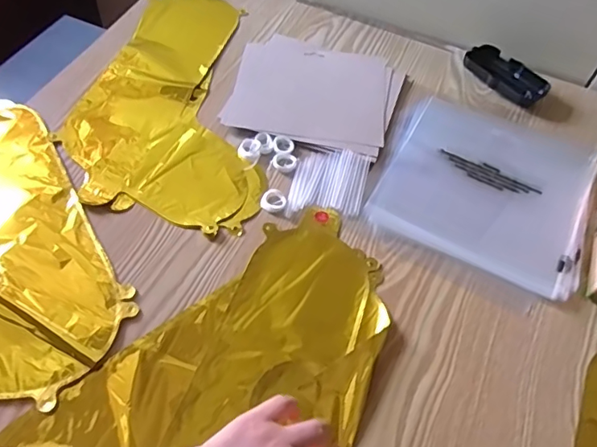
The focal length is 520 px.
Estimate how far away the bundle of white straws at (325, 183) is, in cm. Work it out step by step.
Edge pixels: (291, 183), (366, 183)
Physical size ≈ 8.4 cm
Size in pixels = 366 - 291 = 75 px
Depth = focal length * physical size / size in pixels = 520 * 8.4 / 75 = 58.2 cm
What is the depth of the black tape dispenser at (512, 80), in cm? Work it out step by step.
Edge pixels: (467, 51), (539, 101)
Physical size ≈ 11.5 cm
Size in pixels = sqrt((539 - 467)^2 + (101 - 51)^2) = 88 px
Depth = focal length * physical size / size in pixels = 520 * 11.5 / 88 = 68.0 cm
